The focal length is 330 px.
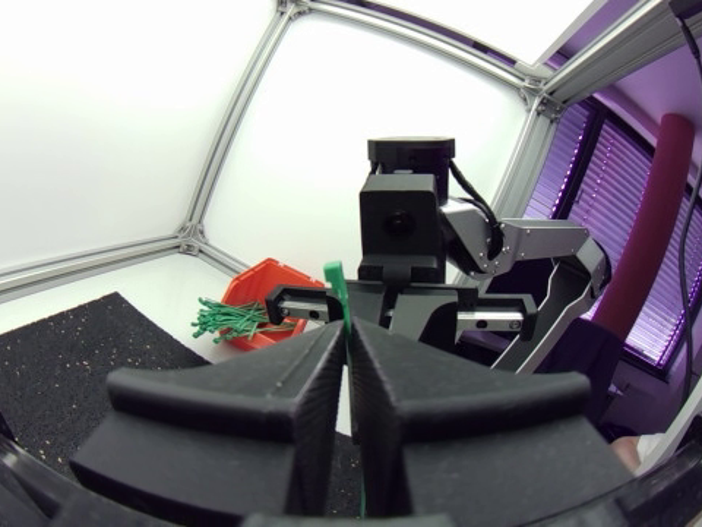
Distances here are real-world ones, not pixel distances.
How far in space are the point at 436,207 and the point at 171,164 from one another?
728 millimetres

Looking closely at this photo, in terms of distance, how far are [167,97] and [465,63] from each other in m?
0.708

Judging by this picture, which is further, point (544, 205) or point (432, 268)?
point (544, 205)

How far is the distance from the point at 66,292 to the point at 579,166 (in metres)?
2.912

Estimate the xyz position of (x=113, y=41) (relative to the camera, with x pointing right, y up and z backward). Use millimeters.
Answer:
(-393, 354, -346)

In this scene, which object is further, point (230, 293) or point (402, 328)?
point (230, 293)

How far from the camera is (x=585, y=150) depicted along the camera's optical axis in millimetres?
2008

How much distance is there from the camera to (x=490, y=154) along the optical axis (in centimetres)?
72.7

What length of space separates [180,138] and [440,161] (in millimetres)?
674

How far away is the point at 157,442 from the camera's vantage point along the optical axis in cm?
3.5

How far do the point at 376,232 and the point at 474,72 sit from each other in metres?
0.735

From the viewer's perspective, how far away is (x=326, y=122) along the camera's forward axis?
2.531 feet

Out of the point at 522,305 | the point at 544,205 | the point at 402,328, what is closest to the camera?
the point at 402,328

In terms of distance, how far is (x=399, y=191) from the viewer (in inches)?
6.91

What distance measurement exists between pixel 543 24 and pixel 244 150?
775mm

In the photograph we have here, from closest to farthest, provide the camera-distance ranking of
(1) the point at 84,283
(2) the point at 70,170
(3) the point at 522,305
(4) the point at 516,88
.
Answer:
(3) the point at 522,305 → (2) the point at 70,170 → (1) the point at 84,283 → (4) the point at 516,88

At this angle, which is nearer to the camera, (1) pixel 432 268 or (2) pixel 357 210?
(1) pixel 432 268

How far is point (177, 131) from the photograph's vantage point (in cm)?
64.5

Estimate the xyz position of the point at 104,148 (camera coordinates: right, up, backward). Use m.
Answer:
(-0.459, 0.204, -0.464)

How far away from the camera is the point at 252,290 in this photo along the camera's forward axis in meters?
0.677

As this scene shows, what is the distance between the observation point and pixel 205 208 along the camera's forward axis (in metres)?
0.859

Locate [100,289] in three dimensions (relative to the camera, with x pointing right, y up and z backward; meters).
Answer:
(-0.477, -0.059, -0.500)

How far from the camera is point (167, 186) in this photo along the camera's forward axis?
27.99 inches
